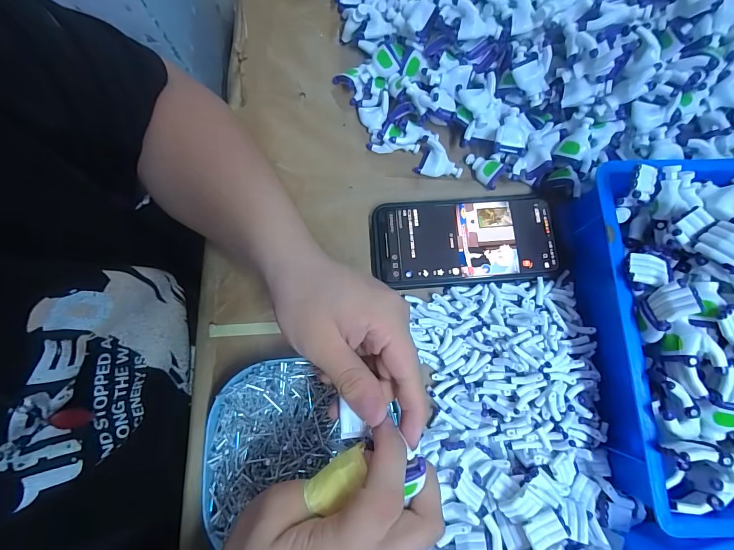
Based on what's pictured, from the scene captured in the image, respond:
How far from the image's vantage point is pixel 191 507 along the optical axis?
0.978ft

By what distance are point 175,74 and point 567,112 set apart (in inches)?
13.57

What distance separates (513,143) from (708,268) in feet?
0.57

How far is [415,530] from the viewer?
187mm

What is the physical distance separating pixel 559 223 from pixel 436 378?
0.17 m

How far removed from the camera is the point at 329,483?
0.626 ft

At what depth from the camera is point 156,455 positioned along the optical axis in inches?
13.43

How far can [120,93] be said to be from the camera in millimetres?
273

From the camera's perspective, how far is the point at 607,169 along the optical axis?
269mm

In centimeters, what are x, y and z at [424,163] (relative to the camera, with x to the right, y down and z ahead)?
(5.5, -10.5, 34.9)

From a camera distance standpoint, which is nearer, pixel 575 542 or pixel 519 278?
pixel 575 542

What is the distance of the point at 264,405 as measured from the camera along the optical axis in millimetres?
287

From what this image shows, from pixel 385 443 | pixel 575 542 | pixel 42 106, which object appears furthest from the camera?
pixel 575 542

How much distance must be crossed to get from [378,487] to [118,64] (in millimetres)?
330

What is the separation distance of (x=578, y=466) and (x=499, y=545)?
88mm

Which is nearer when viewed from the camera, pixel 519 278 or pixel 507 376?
pixel 507 376

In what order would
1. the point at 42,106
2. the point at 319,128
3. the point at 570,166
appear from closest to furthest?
the point at 42,106 → the point at 570,166 → the point at 319,128

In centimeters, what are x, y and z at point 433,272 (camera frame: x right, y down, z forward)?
(5.8, -0.2, 31.9)

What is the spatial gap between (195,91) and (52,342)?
0.22 meters

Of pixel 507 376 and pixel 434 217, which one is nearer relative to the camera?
pixel 507 376

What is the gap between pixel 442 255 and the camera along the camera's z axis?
323 mm

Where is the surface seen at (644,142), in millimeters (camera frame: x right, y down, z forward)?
(234, -111, 306)

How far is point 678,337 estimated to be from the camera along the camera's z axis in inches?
8.71
